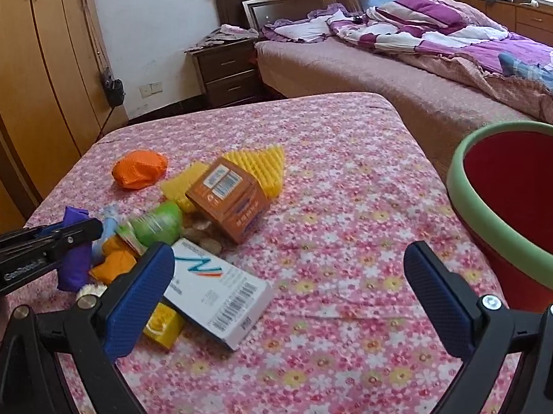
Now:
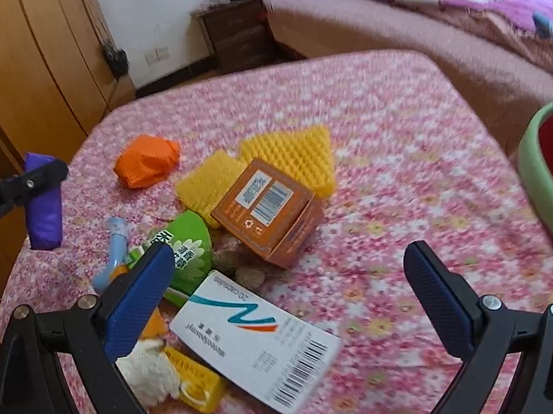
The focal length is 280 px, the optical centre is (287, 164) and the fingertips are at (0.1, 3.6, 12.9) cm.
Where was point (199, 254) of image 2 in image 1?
[173, 226]
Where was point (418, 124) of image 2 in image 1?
[361, 147]
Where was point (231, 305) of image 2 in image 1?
[191, 259]
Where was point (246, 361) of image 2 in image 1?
[197, 297]
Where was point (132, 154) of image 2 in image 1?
[129, 161]
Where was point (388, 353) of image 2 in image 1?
[310, 306]
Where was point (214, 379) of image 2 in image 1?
[172, 314]
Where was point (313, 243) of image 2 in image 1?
[260, 227]
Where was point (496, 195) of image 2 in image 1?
[417, 196]
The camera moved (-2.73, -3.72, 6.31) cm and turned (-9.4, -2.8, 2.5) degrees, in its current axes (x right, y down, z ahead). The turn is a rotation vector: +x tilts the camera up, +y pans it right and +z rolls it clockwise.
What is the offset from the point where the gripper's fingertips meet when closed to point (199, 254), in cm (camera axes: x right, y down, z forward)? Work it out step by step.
In image 1: (173, 226)
Lens distortion: small
Corrected for the turn = (173, 226) rotated by (9.4, 2.8, -2.5) degrees = (193, 183)
Parallax in y = 183 - 254 = -71 px
Pixels from centre = 183 - 164 = 19 px
Depth = (focal length * move down - pixels from centre * move ahead) / parallax = (280 * (-3.72) - 19 * 6.31) / (-71) = (-1041.6 - 119.89) / (-71) = -1161.49 / (-71) = 16.4 cm
Right of the camera ~ -5.6 cm
Down from the camera ~ 5.7 cm
Offset = (right, down, depth) - fingertips = (-5.6, 5.7, 16.4) - (0.1, 3.6, 12.9) = (-5.7, 2.1, 3.5) cm
Would the fingertips close on that exact spot? no
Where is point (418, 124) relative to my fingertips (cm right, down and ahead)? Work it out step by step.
In image 1: (361, 147)
Lens distortion: too large to triangulate
Depth ~ 25.0 cm
Right of the camera ~ 12.8 cm
Down from the camera ~ -3.9 cm
Offset = (right, down, depth) - fingertips = (12.8, -3.9, 25.0) - (0.1, 3.6, 12.9) = (12.7, -7.5, 12.1) cm
Would the fingertips close on that exact spot? no
